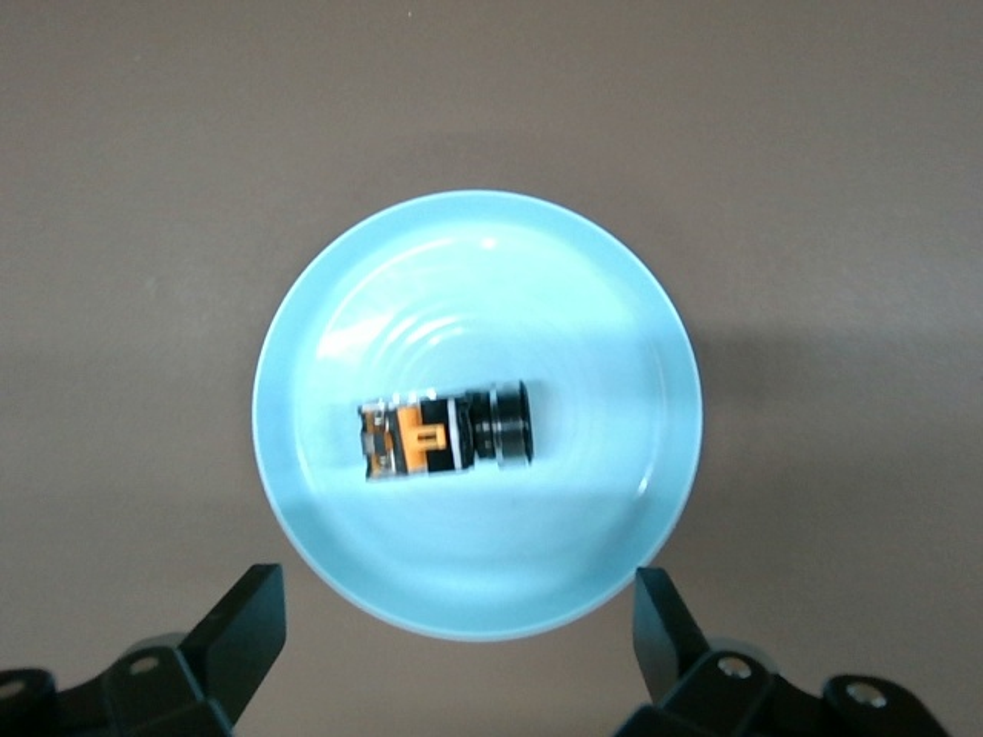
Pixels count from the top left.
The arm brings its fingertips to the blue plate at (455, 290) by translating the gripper 0.007 metres to the left, 0.090 metres up and 0.100 metres forward.
